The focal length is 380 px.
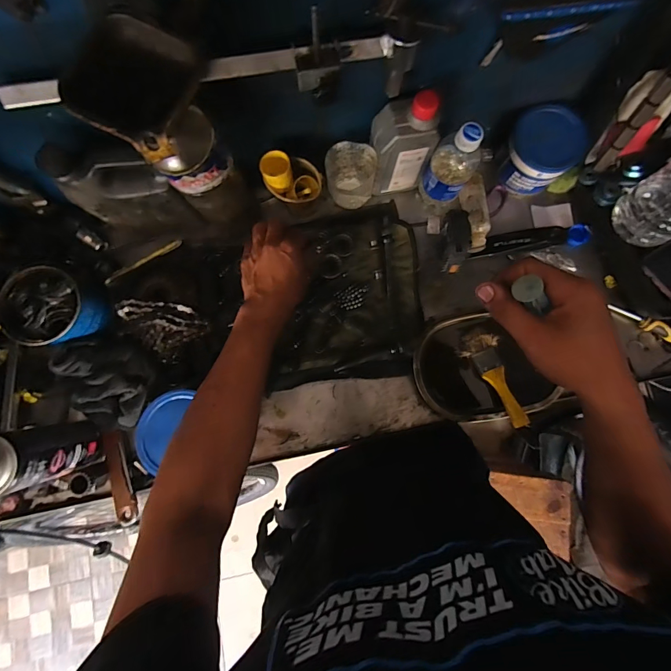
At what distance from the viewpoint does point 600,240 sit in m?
0.577

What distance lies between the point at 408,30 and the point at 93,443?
2.042ft

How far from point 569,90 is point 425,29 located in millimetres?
273

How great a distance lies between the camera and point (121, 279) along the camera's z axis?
1.886ft

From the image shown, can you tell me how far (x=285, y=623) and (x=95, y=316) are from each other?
1.520ft

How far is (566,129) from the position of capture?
1.671ft

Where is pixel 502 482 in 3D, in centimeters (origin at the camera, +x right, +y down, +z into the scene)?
(42.1, 36.6, 96.6)

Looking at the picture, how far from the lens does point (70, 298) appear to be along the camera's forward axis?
1.688 feet

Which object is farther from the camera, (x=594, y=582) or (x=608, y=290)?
(x=608, y=290)

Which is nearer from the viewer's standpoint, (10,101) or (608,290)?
(10,101)

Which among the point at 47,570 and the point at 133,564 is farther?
the point at 47,570

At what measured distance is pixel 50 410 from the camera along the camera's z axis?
1.910 feet

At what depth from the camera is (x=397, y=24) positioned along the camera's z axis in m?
0.345

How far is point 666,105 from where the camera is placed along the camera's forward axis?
486mm

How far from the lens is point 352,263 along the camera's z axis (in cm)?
58.5

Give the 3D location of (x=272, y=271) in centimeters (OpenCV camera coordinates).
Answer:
(-7.8, -8.2, 47.7)

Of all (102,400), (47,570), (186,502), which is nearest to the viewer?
(186,502)

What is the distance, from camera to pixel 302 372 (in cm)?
56.9

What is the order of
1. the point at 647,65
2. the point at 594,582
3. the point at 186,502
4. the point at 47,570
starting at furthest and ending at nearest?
1. the point at 47,570
2. the point at 647,65
3. the point at 186,502
4. the point at 594,582

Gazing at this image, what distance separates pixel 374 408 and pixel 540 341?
0.305 metres

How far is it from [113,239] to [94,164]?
20.4 cm

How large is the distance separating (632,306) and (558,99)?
0.329m

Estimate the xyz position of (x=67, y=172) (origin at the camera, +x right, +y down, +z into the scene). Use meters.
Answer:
(-0.294, -0.181, 0.420)
